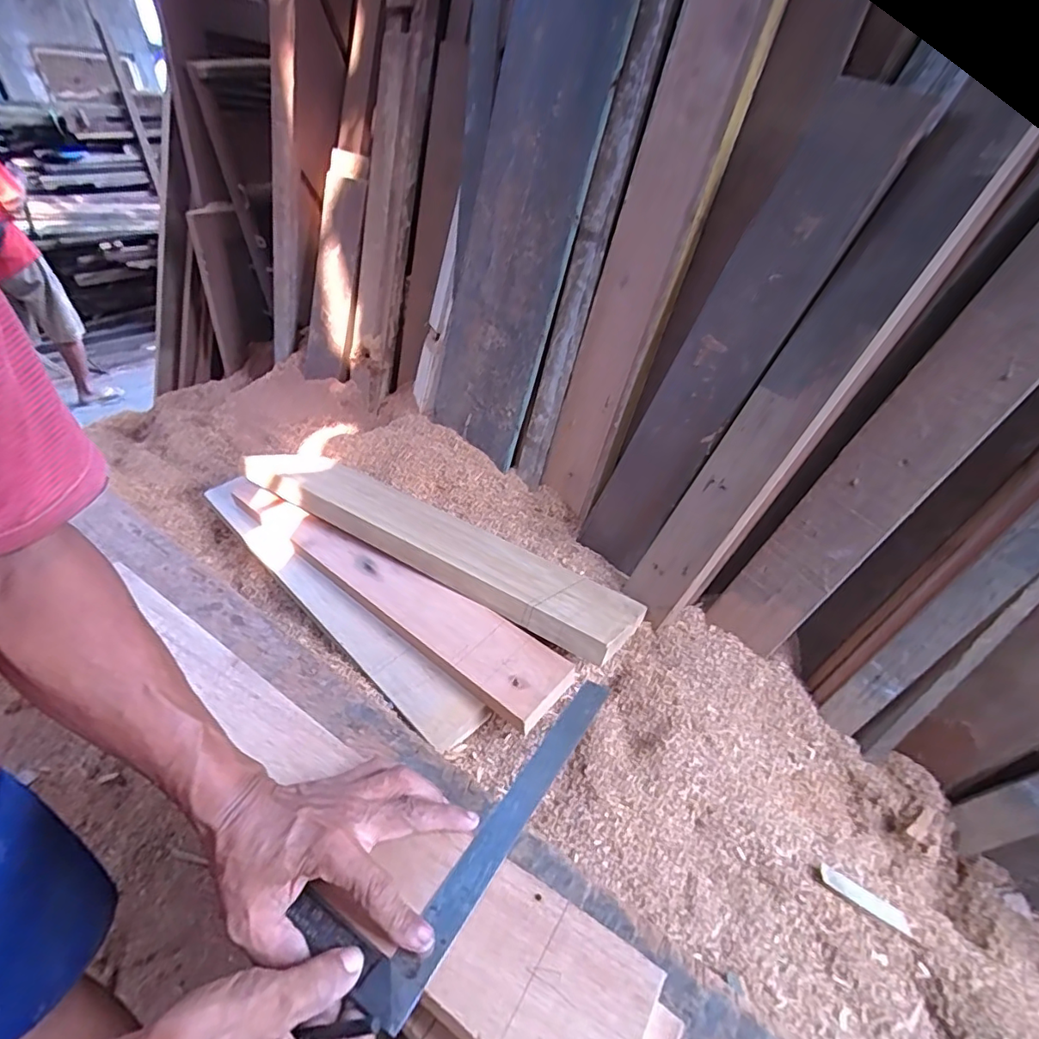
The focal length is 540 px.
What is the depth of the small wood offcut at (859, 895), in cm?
60.8
